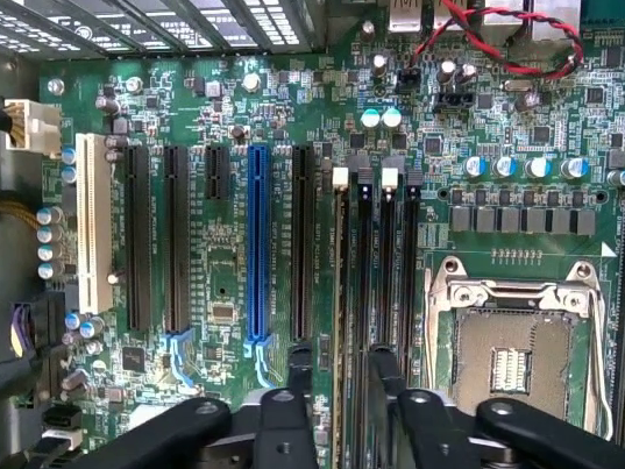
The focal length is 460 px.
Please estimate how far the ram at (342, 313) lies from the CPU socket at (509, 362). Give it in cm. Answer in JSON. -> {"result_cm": 7.8}
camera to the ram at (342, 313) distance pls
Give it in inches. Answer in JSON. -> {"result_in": 8.5}
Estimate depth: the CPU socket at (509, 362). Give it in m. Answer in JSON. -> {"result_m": 0.209}
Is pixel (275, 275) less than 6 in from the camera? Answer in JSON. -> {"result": false}
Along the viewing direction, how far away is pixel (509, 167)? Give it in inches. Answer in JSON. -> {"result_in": 7.7}
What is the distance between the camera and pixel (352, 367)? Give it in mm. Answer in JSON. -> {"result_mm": 217}
